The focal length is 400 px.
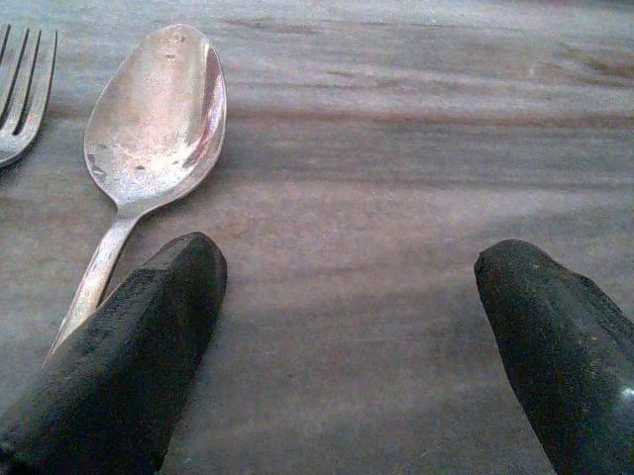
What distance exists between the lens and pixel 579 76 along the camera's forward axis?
207 millimetres

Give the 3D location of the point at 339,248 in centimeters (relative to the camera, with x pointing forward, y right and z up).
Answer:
(11.5, 0.7, -0.5)

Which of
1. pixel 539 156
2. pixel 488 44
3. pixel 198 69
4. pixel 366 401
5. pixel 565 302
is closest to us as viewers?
pixel 565 302

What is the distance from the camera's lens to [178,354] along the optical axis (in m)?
0.074

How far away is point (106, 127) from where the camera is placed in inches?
4.79

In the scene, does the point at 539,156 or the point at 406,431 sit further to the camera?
the point at 539,156

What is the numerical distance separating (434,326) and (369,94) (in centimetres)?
10.6

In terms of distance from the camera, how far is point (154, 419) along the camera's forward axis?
0.066 m

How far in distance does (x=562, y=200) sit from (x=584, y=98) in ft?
0.279

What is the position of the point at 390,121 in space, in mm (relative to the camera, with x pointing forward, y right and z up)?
(159, 30, 43)

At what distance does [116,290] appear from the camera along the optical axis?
0.071 m

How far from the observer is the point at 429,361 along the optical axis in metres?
0.097

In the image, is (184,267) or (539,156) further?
(539,156)

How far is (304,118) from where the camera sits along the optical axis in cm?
15.2

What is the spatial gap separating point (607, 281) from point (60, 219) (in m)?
0.160

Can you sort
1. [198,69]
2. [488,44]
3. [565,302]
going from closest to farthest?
[565,302], [198,69], [488,44]

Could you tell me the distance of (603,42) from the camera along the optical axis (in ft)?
0.777

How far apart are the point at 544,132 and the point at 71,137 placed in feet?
0.594

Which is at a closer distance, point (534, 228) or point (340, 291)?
point (340, 291)

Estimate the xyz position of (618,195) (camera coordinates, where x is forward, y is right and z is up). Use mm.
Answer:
(149, 113, 13)

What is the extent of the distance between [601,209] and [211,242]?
0.136 meters

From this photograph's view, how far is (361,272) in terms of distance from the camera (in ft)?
0.363

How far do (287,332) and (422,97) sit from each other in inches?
4.88
